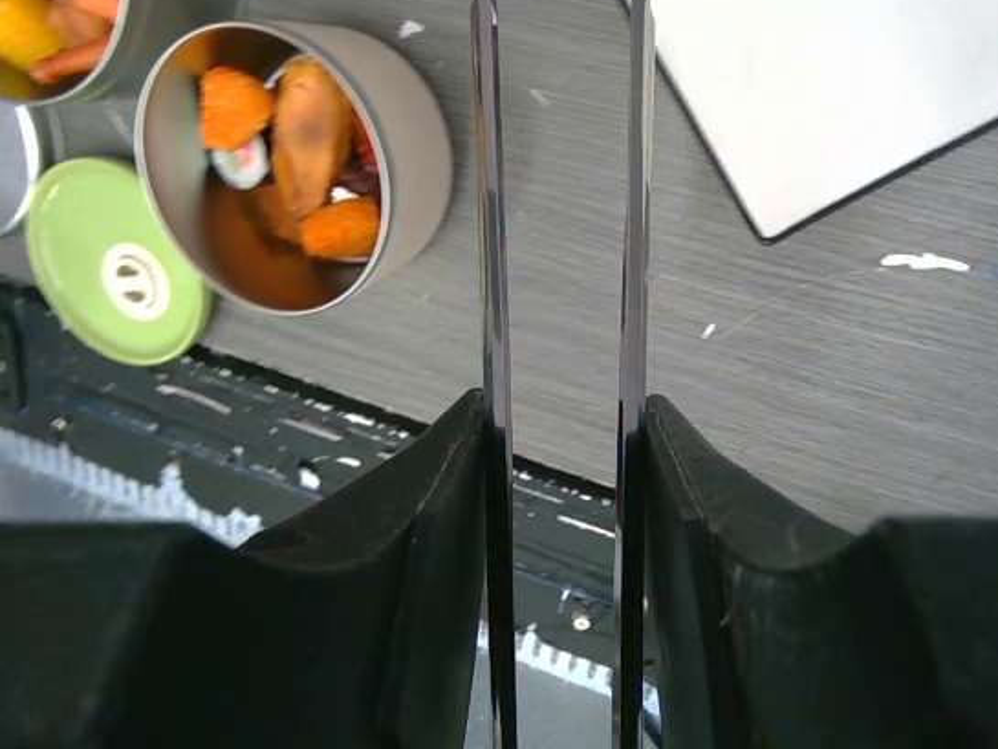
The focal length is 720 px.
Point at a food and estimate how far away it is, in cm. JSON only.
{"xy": [233, 99], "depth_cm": 28.5}
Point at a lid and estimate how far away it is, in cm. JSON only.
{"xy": [119, 286], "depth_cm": 39.1}
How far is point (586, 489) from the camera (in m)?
0.37
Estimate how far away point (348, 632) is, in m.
0.05
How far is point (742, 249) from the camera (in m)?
0.30
